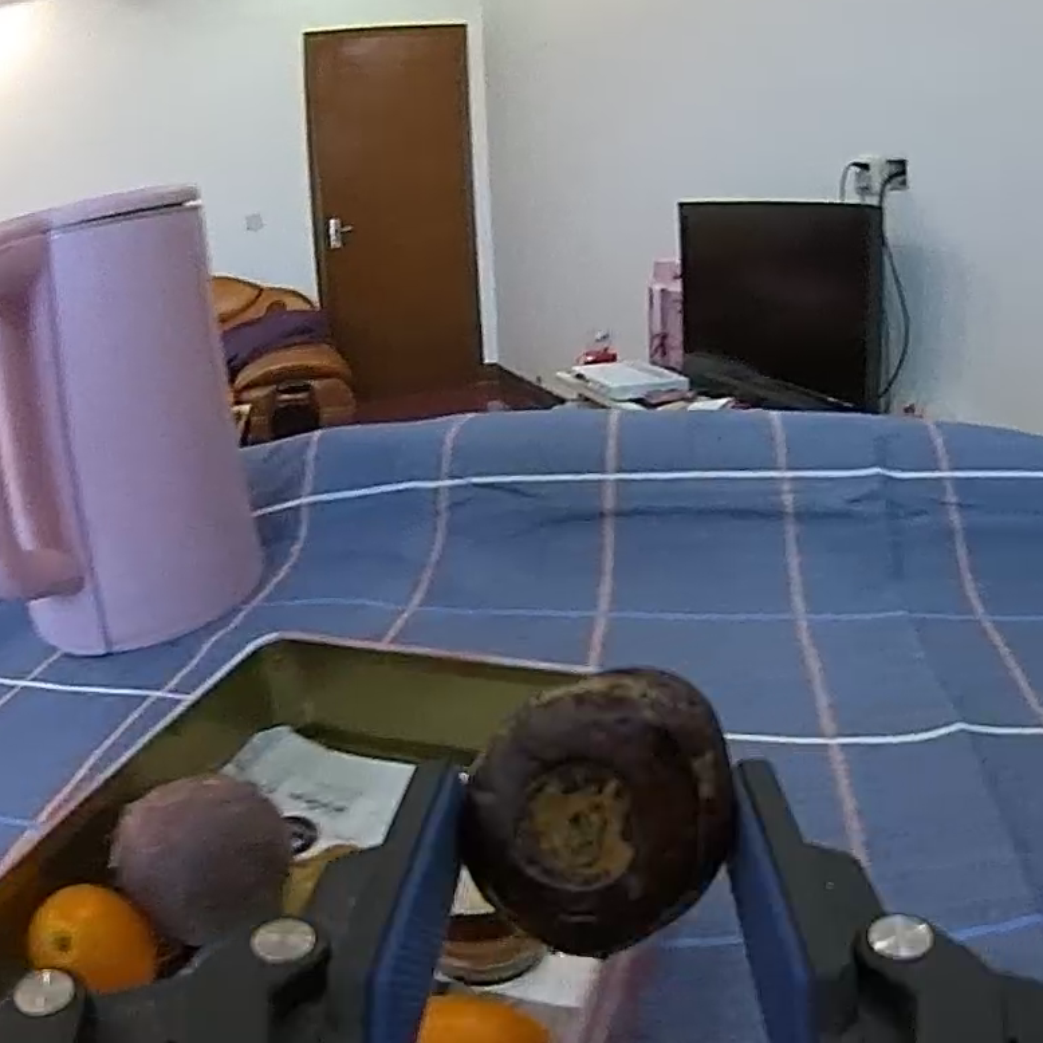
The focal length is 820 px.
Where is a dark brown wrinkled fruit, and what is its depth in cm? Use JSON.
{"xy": [602, 794], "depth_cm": 10.6}
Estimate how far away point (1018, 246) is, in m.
1.281
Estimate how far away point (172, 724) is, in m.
0.220
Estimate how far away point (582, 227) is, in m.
3.060
